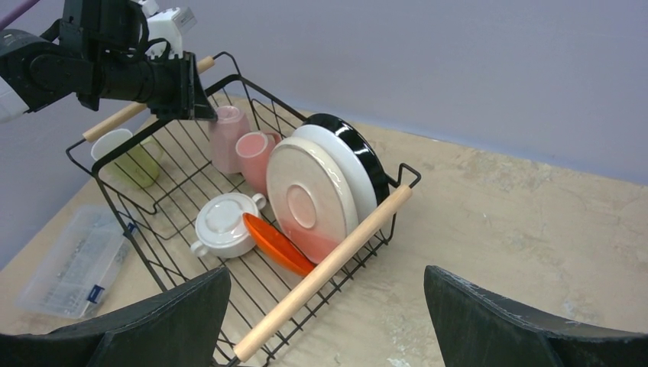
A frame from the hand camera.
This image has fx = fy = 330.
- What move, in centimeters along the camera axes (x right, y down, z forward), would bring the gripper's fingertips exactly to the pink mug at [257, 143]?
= -11.9, -11.1, 41.5
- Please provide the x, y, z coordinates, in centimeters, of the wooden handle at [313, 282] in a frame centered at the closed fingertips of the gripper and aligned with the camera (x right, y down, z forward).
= -1.4, 6.1, 19.4
